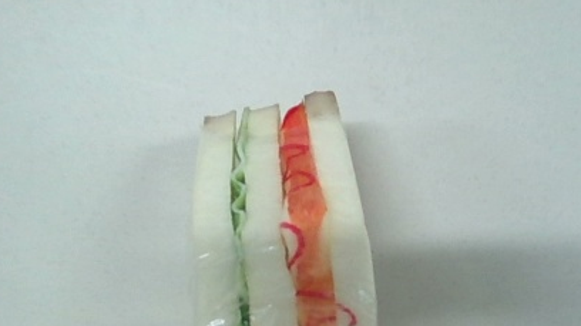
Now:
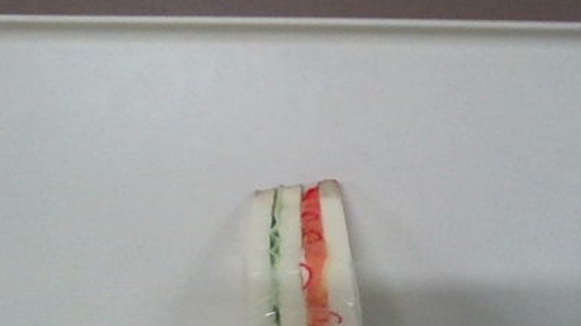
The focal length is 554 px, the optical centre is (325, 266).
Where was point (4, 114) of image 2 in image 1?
out of view
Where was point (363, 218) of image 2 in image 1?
[376, 173]
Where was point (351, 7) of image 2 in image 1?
out of view
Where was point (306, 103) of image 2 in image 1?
[295, 22]
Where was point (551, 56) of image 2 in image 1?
out of view
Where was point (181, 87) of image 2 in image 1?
[128, 8]
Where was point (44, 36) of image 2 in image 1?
out of view
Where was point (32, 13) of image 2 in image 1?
out of view
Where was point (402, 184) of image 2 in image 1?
[425, 126]
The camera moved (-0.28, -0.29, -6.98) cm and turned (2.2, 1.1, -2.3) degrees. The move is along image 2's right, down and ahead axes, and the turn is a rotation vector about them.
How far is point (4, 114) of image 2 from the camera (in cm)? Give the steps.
Same point in image 1: out of view, so can't triangulate
Depth by eye ≈ 28.8 cm
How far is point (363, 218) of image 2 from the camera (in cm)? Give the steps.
Same point in image 1: (376, 173)
Lens distortion: small
Corrected for the turn = (376, 173) rotated by (-2.2, -1.1, 2.3) degrees = (368, 197)
Disparity in y = 197 − 218 = -21 px
Pixels from centre = 197 − 266 = -69 px
Depth = (focal length × move down − pixels from centre × move ahead) / disparity = (554 × (-0.29) − (-69) × (-6.98)) / (-21) = (-160.66 − 481.62) / (-21) = -642.28 / (-21) = 30.6 cm
